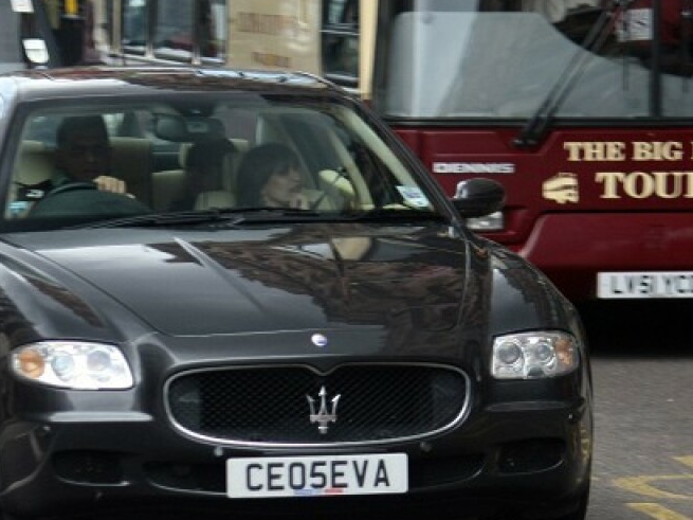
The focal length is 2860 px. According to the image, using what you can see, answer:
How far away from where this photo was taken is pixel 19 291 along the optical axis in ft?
26.5

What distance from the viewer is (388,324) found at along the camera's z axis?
784 centimetres

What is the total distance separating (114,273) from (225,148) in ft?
3.37

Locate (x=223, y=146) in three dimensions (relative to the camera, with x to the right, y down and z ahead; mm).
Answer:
(-389, -359, 9043)

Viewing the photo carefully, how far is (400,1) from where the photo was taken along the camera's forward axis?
13.7m

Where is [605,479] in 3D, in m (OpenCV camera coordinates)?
(0.88, 0.75, 9.75)

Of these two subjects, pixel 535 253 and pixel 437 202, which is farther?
pixel 535 253

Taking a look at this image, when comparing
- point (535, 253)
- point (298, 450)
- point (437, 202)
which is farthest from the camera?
point (535, 253)

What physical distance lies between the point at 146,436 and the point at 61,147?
165 cm

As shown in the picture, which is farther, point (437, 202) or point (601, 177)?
point (601, 177)

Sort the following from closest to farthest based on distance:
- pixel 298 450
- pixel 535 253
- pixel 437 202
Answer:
pixel 298 450 → pixel 437 202 → pixel 535 253

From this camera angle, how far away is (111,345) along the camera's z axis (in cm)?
771

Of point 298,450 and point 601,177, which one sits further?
point 601,177

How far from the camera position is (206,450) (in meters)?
7.61

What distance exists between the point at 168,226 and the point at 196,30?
934 centimetres

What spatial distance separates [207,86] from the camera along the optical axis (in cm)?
938

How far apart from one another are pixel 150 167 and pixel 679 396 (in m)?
4.02

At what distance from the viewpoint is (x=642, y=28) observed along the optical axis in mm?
13742

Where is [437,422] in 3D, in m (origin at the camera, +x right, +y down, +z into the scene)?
(0.25, 0.44, 7.79)

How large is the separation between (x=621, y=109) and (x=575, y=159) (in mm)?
349

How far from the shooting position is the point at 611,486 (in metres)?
9.59

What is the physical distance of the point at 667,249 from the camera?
13634 millimetres

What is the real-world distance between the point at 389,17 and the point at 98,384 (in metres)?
6.31
